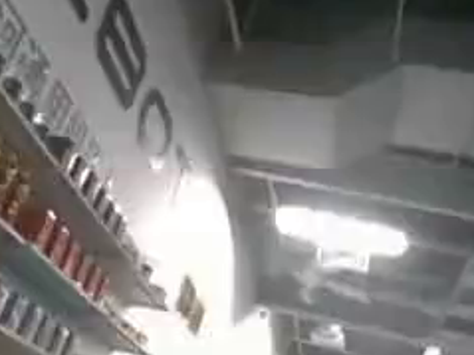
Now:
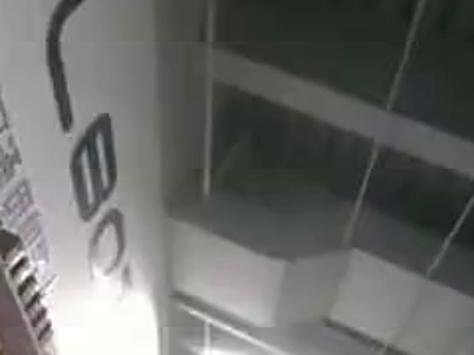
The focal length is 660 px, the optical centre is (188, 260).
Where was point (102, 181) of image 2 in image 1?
[132, 63]
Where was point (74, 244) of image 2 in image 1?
[122, 134]
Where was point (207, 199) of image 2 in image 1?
[241, 54]
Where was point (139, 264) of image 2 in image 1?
[190, 139]
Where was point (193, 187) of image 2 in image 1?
[224, 45]
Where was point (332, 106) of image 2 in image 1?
out of view
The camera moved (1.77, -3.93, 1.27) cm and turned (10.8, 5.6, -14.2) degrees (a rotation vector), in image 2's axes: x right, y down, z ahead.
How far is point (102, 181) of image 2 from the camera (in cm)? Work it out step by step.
Same point in image 1: (132, 63)
Lens distortion: small
Without the rotation = (132, 63) rotated by (-10.8, -5.6, 14.2) degrees = (104, 175)
Disparity in y = 175 - 181 = -6 px, too small to triangulate
Estimated depth ≈ 378.2 cm
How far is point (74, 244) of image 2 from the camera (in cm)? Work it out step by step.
Same point in image 1: (122, 134)
Lens distortion: small
Without the rotation = (122, 134) rotated by (-10.8, -5.6, 14.2) degrees = (76, 238)
Disparity in y = 238 - 244 = -6 px, too small to triangulate
Estimated depth ≈ 383.5 cm
